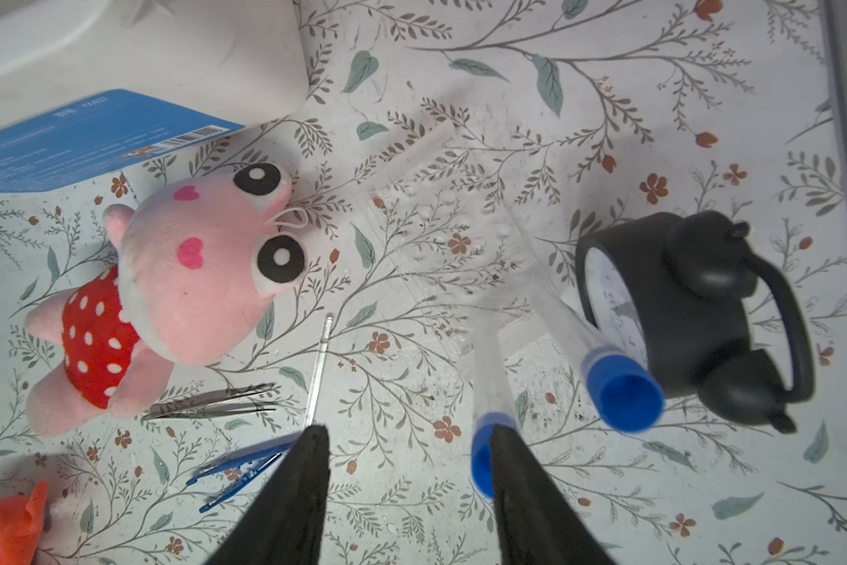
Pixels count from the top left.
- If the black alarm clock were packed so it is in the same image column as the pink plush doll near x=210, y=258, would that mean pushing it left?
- yes
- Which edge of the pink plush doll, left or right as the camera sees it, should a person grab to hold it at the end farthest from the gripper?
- left
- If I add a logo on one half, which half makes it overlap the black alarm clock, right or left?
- right
